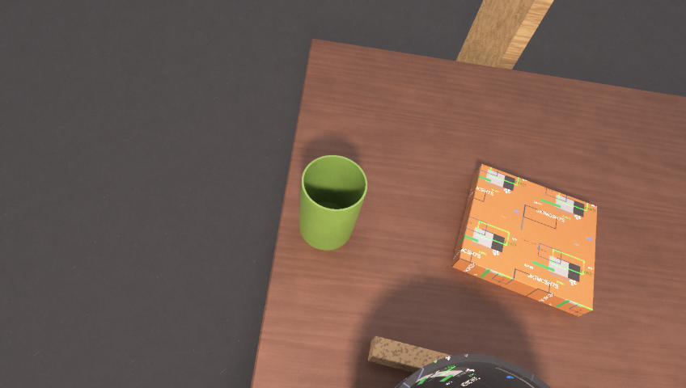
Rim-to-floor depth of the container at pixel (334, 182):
9 cm
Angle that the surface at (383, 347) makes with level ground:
0 degrees
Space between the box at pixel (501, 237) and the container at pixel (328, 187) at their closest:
12 cm
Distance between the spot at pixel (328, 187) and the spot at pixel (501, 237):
20 cm
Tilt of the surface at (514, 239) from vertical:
90 degrees
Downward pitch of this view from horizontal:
58 degrees
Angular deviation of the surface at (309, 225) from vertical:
1 degree
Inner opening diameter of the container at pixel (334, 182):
6 cm
